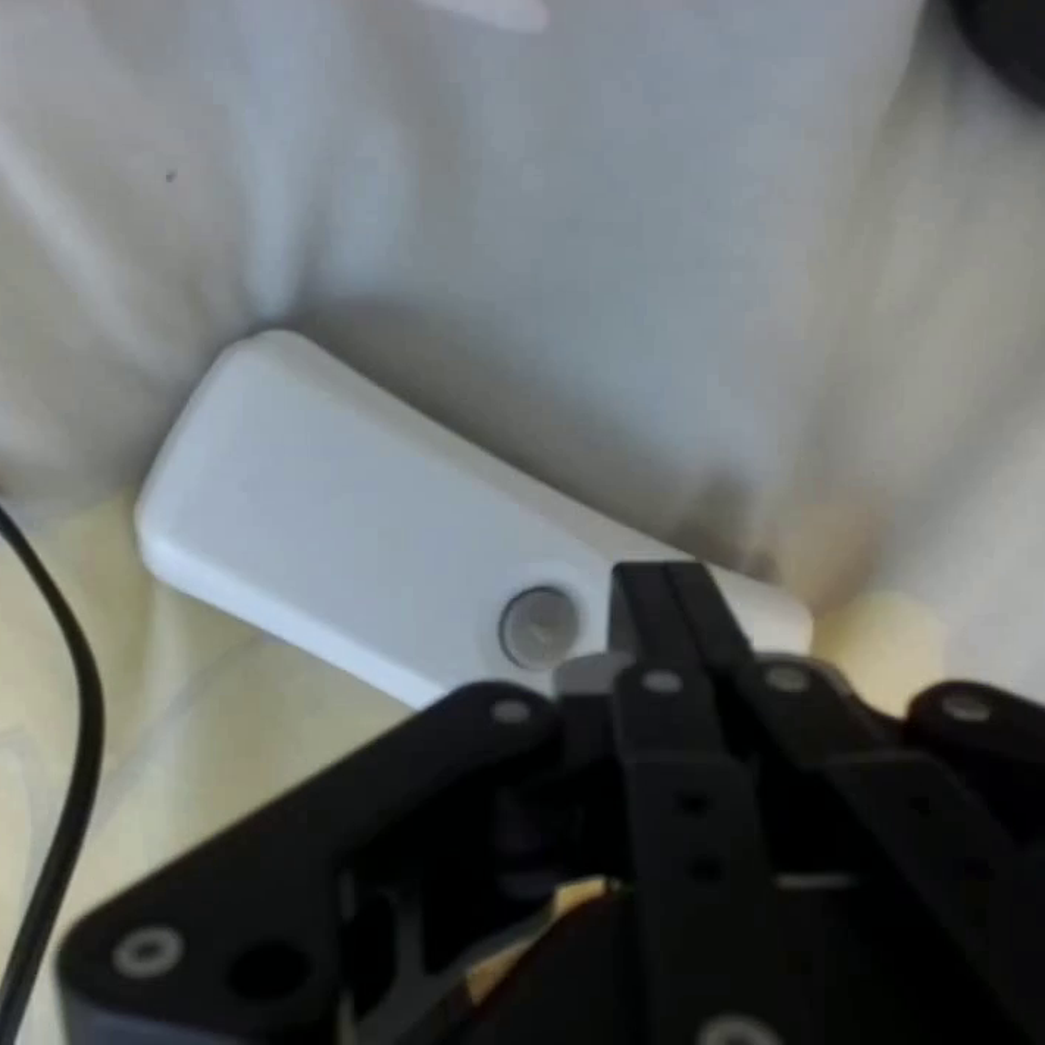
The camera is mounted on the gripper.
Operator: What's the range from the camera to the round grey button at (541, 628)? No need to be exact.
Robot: 0.19 meters.
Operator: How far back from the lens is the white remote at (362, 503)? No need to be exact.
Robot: 0.18 meters.
